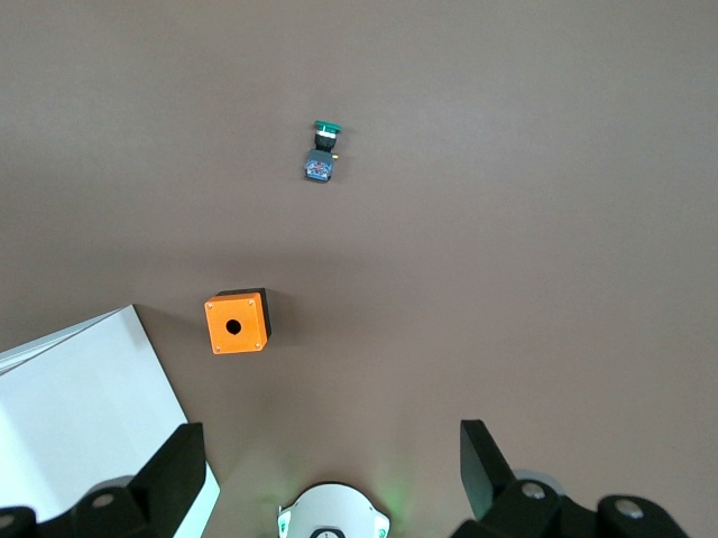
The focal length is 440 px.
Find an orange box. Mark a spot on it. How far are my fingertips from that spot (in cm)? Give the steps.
Where the fingertips would meet: pixel (332, 428), depth: about 16.4 cm
Orange box: pixel (238, 314), depth: about 60.4 cm
Ahead = object depth - fingertip depth = 60.4 - 16.4 = 44.0 cm
Right of the fingertips: about -16.0 cm
Down from the fingertips: about 0.1 cm
Distance = sqrt(ahead^2 + right^2 + down^2) = sqrt(44.0^2 + (-16.0)^2 + 0.1^2) = 46.8 cm
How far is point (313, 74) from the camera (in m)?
0.59
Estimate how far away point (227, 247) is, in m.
0.65
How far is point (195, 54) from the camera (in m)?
0.59
